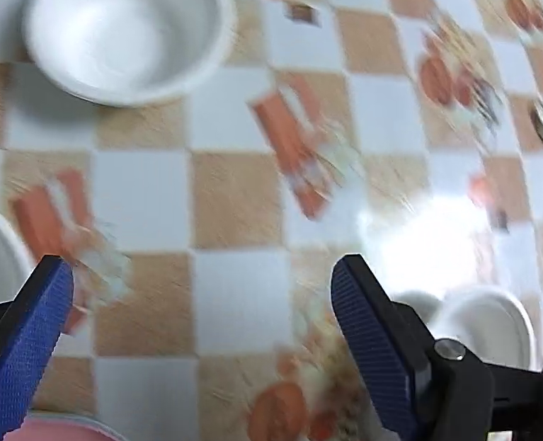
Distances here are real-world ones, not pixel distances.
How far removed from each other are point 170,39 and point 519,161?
0.341m

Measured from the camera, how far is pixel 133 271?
0.858 feet

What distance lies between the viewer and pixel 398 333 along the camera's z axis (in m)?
0.087

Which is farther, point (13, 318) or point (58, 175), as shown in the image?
point (58, 175)

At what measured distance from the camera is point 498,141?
37.3cm

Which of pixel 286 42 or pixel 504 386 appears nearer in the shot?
pixel 504 386

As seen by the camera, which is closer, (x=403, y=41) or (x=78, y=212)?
(x=78, y=212)

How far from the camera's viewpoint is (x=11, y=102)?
250mm

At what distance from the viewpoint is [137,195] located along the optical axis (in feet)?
0.884

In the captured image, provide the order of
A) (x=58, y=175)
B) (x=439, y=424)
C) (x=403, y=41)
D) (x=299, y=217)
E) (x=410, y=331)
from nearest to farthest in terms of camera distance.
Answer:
(x=439, y=424)
(x=410, y=331)
(x=58, y=175)
(x=299, y=217)
(x=403, y=41)

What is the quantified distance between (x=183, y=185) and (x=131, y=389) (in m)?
0.137

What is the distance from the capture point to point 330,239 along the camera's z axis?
0.304 m

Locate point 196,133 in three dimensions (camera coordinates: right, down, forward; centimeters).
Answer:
(-5.0, -5.9, 28.7)

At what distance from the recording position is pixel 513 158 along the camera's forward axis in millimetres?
376

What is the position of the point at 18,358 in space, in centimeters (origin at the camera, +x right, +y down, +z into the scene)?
(-4.9, 3.0, 7.4)

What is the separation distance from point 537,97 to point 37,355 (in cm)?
50.1

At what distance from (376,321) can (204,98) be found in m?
0.239

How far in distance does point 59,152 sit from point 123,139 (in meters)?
0.044

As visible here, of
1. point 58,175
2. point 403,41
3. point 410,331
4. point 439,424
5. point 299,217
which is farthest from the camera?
point 403,41

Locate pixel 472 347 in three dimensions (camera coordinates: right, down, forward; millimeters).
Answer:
(167, 109, 321)

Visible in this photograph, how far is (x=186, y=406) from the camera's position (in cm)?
25.7

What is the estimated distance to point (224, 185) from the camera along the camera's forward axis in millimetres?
287

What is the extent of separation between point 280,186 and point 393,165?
0.316 feet
